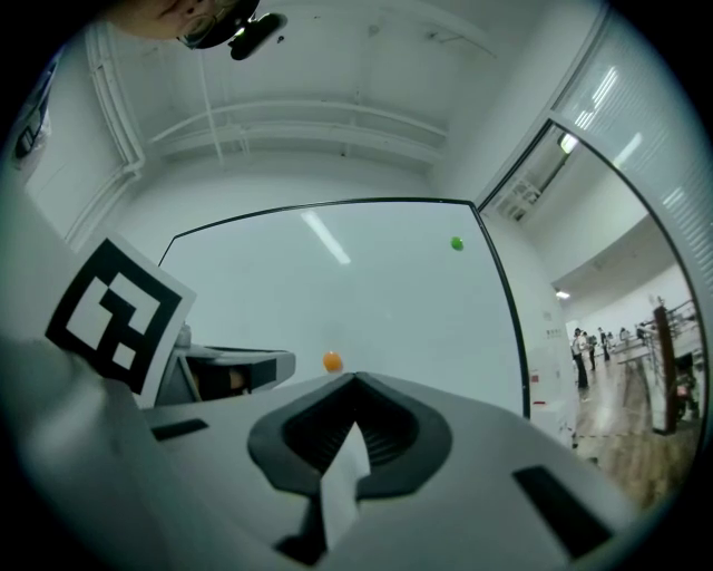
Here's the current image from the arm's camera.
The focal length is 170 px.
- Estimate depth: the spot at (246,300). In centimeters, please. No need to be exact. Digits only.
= 33
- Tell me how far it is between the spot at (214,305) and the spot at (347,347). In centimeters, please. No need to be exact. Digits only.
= 34
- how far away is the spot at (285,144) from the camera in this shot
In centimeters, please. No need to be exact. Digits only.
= 157
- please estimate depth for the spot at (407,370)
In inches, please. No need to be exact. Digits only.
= 10
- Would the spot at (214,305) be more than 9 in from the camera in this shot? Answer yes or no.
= yes
